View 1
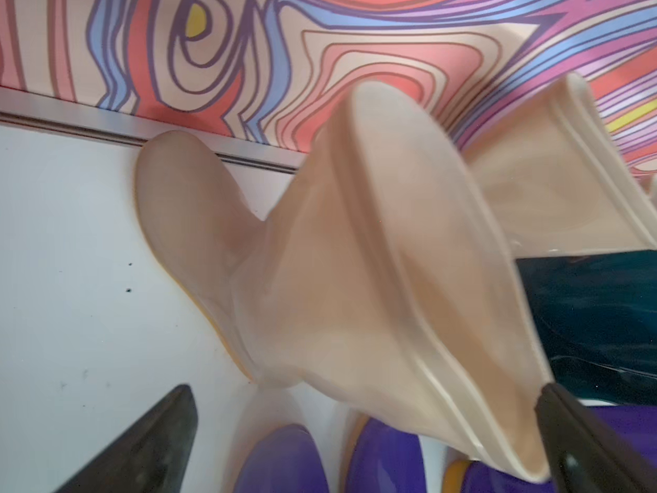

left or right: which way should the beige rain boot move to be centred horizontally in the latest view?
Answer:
left
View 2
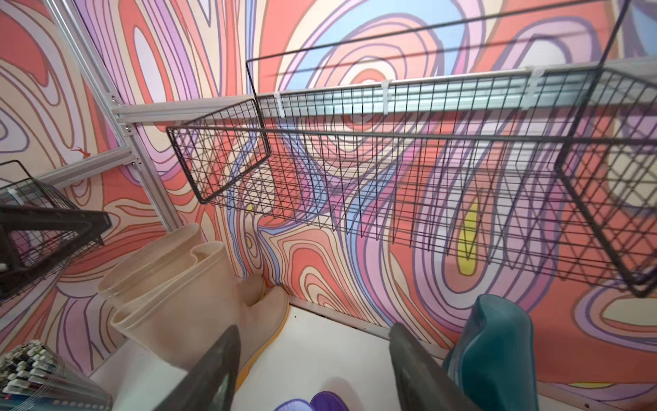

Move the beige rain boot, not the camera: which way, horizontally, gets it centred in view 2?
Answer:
right
